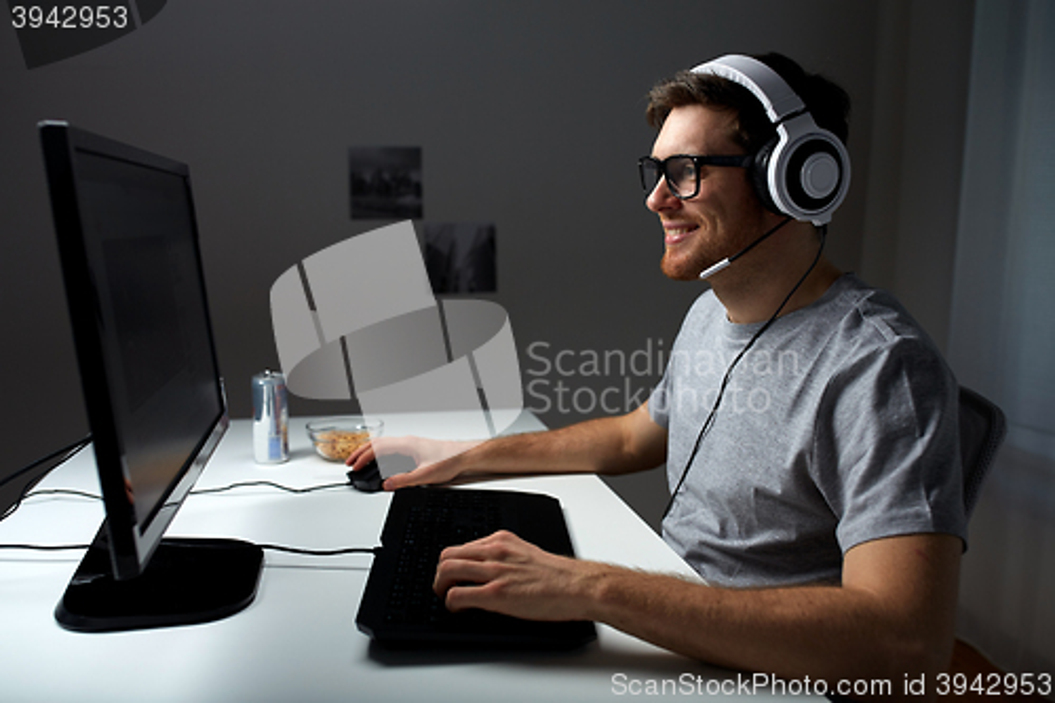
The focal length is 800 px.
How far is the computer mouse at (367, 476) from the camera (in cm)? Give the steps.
Opposite edges: (347, 476), (381, 476)
Physical span ≈ 5.6 cm
Apparent span = 381 − 347 = 34 px
Depth = focal length × physical span / apparent span = 800 × 5.6 / 34 = 131.8 cm
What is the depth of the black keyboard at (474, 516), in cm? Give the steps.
Opposite edges: (356, 617), (595, 625)
Physical span ≈ 27.8 cm
Apparent span = √((595 − 356)² + (625 − 617)²) = 239 px
Depth = focal length × physical span / apparent span = 800 × 27.8 / 239 = 93.1 cm
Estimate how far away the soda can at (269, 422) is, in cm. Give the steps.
Opposite edges: (268, 370), (271, 464)
Physical span ≈ 17.3 cm
Apparent span = √((271 − 268)² + (464 − 370)²) = 94 px
Depth = focal length × physical span / apparent span = 800 × 17.3 / 94 = 147.2 cm
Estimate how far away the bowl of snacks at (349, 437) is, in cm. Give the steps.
Opposite edges: (306, 431), (382, 427)
Physical span ≈ 14.3 cm
Apparent span = √((382 − 306)² + (431 − 427)²) = 76 px
Depth = focal length × physical span / apparent span = 800 × 14.3 / 76 = 150.5 cm
